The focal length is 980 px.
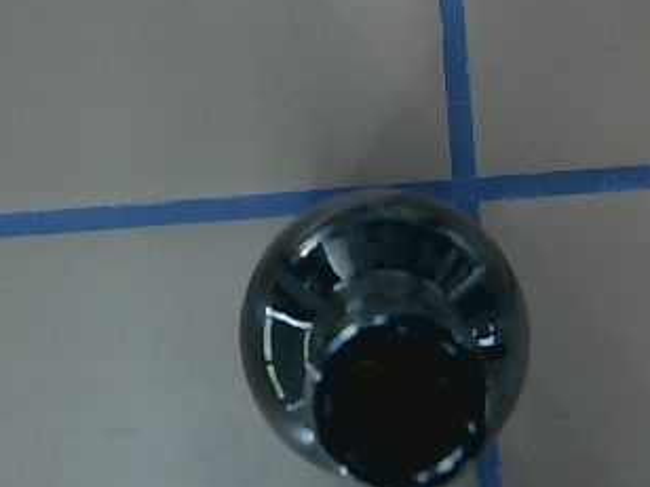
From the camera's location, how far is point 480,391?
0.475ft

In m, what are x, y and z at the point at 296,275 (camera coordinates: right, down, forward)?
(-0.007, 0.008, 0.235)

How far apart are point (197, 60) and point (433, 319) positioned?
273 mm

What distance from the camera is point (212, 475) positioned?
1.308 feet

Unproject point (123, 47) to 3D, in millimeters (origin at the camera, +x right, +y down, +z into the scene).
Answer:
(-83, -81, 397)

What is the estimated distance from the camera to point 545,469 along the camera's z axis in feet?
1.294

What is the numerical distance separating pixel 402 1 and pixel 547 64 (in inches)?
2.52

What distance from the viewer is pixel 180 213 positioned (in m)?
0.398

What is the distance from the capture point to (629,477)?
393mm

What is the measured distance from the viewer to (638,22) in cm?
39.0

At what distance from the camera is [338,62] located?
39.5cm

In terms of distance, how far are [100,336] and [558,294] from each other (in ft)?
0.609

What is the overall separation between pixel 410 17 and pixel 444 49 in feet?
0.062

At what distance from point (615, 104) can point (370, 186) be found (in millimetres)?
103

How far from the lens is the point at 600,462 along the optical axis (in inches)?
15.50

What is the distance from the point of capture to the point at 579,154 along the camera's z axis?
1.286 feet

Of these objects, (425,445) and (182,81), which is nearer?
(425,445)

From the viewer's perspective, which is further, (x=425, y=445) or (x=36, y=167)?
(x=36, y=167)

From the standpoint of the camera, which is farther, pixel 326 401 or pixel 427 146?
pixel 427 146

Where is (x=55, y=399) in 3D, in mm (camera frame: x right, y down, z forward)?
(-110, 64, 400)

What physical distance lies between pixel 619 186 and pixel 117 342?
21.2cm
